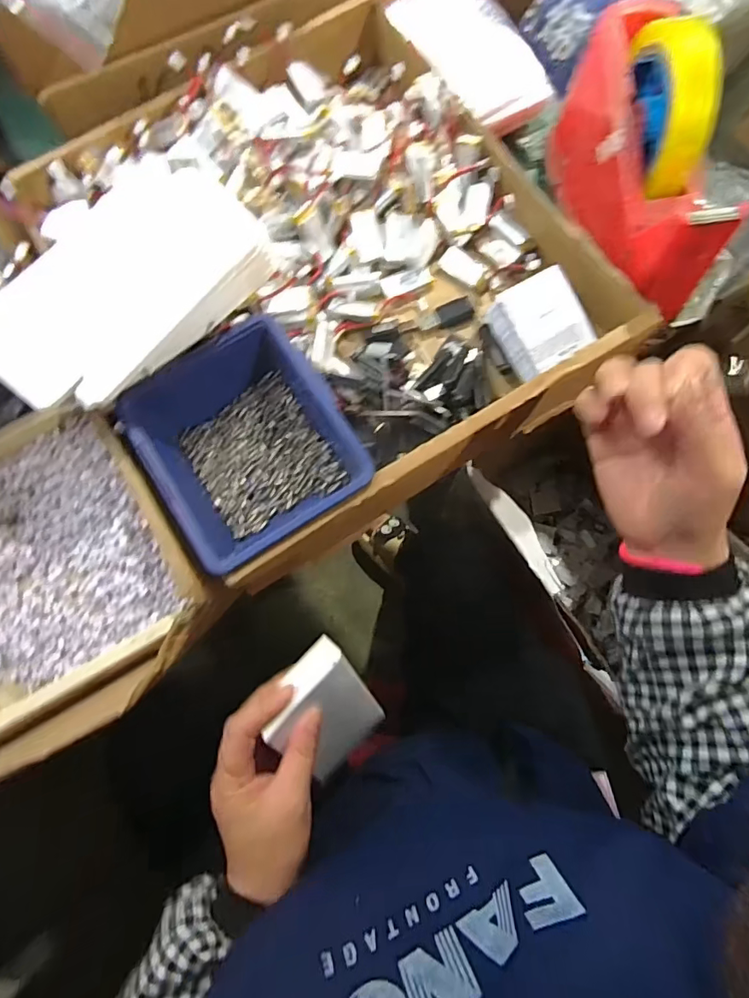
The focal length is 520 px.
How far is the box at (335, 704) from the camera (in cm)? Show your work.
Endpoints: (350, 662), (267, 747)
Real size ~ 8.6 cm
Apparent size = sqrt((350 - 267)**2 + (747 - 662)**2) = 119 px
Distance = focal length * real size / apparent size = 520 * 8.6 / 119 = 37.6 cm
